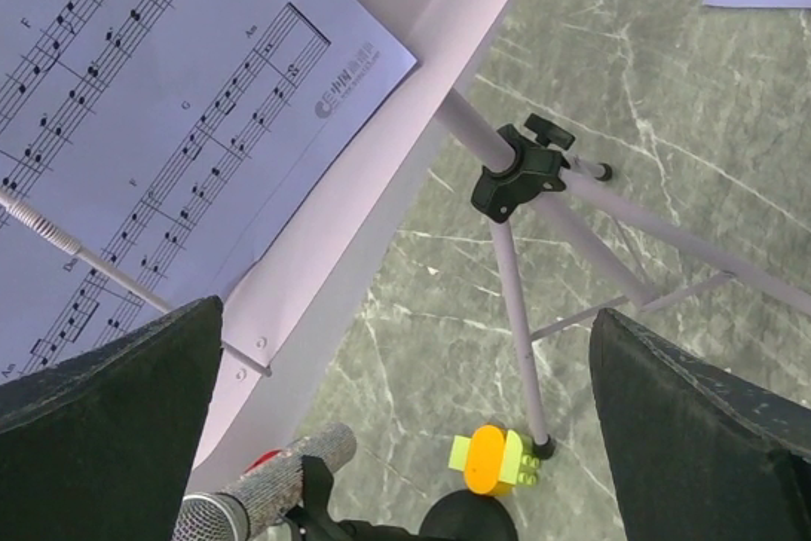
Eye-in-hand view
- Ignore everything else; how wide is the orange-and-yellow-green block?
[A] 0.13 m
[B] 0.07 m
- [B]
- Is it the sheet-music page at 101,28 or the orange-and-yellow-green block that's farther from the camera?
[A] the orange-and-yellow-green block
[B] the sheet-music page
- [A]
